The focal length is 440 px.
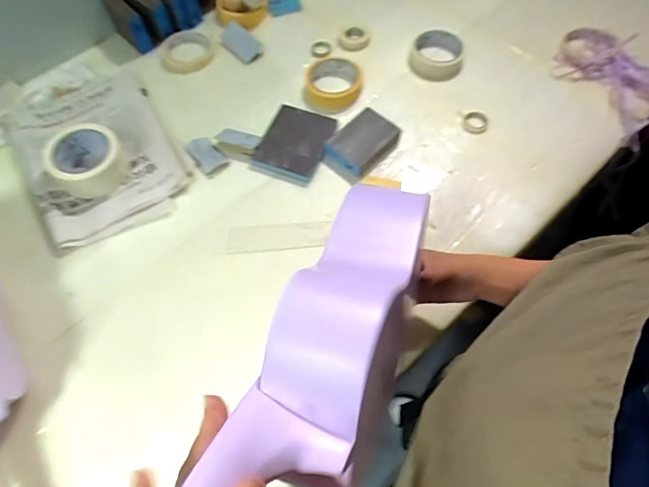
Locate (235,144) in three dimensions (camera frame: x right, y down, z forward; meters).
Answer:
(-0.137, -0.153, 0.672)

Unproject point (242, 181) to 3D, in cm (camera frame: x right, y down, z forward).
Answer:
(-12.3, -9.2, 65.1)

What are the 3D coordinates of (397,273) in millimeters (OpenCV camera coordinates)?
(53, 22, 317)

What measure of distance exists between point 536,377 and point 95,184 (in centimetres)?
61.9

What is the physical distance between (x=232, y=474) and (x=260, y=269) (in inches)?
15.72

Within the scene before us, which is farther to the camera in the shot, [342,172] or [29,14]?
[29,14]

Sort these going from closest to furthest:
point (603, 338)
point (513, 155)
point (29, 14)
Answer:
point (603, 338) < point (513, 155) < point (29, 14)

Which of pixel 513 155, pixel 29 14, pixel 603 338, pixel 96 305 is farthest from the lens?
pixel 29 14

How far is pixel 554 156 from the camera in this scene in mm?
628

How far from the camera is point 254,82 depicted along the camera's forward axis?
737 mm

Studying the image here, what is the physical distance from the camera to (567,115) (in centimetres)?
65.5

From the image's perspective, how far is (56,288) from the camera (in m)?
0.571

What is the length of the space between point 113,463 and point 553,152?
2.344 feet

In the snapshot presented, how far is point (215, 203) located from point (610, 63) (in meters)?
0.655

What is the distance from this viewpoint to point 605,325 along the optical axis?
21.1 cm

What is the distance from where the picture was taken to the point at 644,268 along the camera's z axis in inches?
8.89

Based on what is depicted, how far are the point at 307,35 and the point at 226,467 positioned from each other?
2.005ft

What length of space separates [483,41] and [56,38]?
0.731m

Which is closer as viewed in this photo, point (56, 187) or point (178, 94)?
point (56, 187)

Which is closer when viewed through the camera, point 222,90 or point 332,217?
point 332,217

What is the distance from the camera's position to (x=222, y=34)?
31.19 inches

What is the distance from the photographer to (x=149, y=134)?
2.205 feet

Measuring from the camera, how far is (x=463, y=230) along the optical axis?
60.4cm
